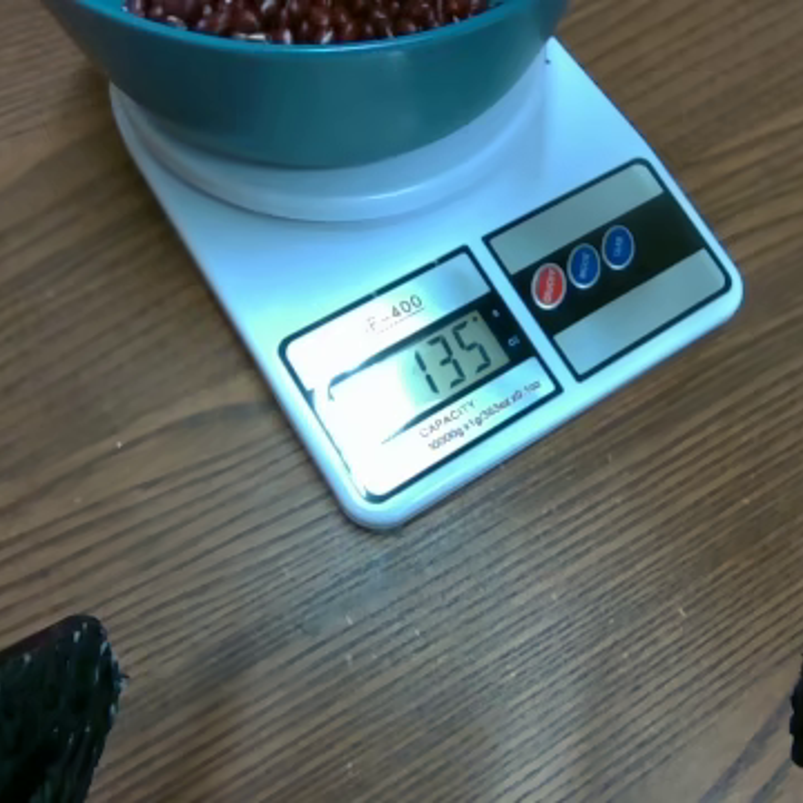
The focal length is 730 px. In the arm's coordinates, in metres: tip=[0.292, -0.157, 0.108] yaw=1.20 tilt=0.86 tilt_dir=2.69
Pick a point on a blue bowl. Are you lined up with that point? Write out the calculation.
Blue bowl: at (277, 103)
Going straight down, the gripper lands at: (427, 684)
Error right in the picture ≈ -0.042 m
Error up in the picture ≈ 0.121 m
Picture right, in the arm's axes = (cos(yaw), sin(yaw)) = (cos(1.20), sin(1.20)) = (0.362, 0.932)
Picture up, in the arm's axes = (-sin(yaw), cos(yaw)) = (-0.932, 0.362)
Move = error right * picture right + error up * picture up = -0.042 * (0.362, 0.932) + 0.121 * (-0.932, 0.362) = (-0.128, 0.005) m
Target = tip + move = (0.292, -0.157) + (-0.128, 0.005) = (0.164, -0.152) m
Distance to move = sqrt((-0.128)^2 + 0.005^2) = 0.128 m
Lined up (within 0.02 m)? 0.128 >= 0.02, so no
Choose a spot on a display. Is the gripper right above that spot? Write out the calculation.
Display: at (436, 366)
Going straight down, the gripper lands at: (427, 684)
Error right in the picture ≈ -0.001 m
Error up in the picture ≈ 0.089 m
Picture right, in the arm's axes = (cos(yaw), sin(yaw)) = (cos(1.20), sin(1.20)) = (0.362, 0.932)
Picture up, in the arm's axes = (-sin(yaw), cos(yaw)) = (-0.932, 0.362)
Move = error right * picture right + error up * picture up = -0.001 * (0.362, 0.932) + 0.089 * (-0.932, 0.362) = (-0.083, 0.031) m
Target = tip + move = (0.292, -0.157) + (-0.083, 0.031) = (0.209, -0.126) m
Distance to move = sqrt((-0.083)^2 + 0.031^2) = 0.089 m
Lined up (within 0.02 m)? 0.089 >= 0.02, so no
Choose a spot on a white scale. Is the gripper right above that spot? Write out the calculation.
White scale: at (460, 282)
Going straight down, the gripper lands at: (427, 684)
Error right in the picture ≈ 0.005 m
Error up in the picture ≈ 0.117 m
Picture right, in the arm's axes = (cos(yaw), sin(yaw)) = (cos(1.20), sin(1.20)) = (0.362, 0.932)
Picture up, in the arm's axes = (-sin(yaw), cos(yaw)) = (-0.932, 0.362)
Move = error right * picture right + error up * picture up = 0.005 * (0.362, 0.932) + 0.117 * (-0.932, 0.362) = (-0.107, 0.047) m
Target = tip + move = (0.292, -0.157) + (-0.107, 0.047) = (0.185, -0.110) m
Distance to move = sqrt((-0.107)^2 + 0.047^2) = 0.117 m
Lined up (within 0.02 m)? 0.117 >= 0.02, so no
